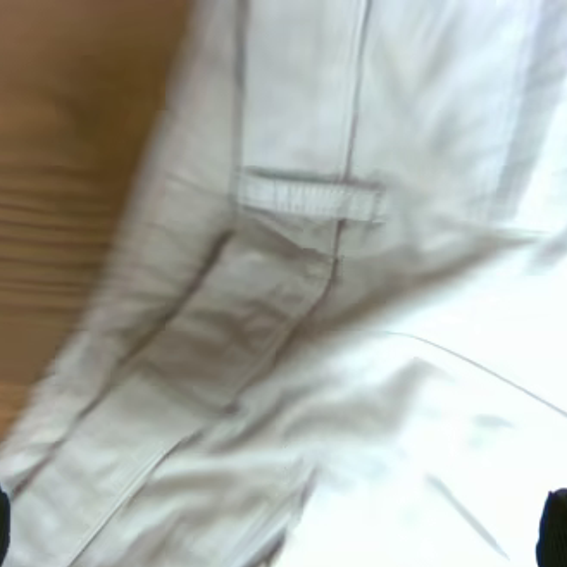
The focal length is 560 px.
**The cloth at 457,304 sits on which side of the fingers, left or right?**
Right for the cloth at 457,304.

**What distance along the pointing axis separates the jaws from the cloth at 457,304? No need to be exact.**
That'd be 0.13 metres.

